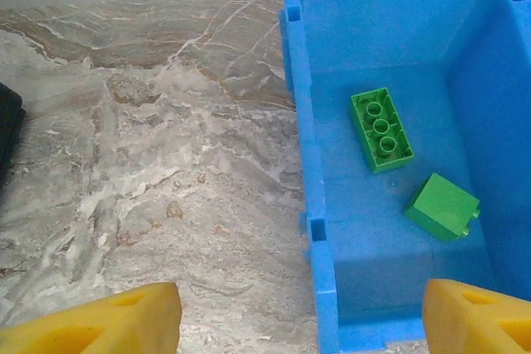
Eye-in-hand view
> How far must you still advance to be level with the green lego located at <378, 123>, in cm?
22.6 centimeters
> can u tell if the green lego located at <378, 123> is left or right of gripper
right
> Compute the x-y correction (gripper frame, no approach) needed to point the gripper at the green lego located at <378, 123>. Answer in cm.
6.4 centimeters right, then 3.7 centimeters down
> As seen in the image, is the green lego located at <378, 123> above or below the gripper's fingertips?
above
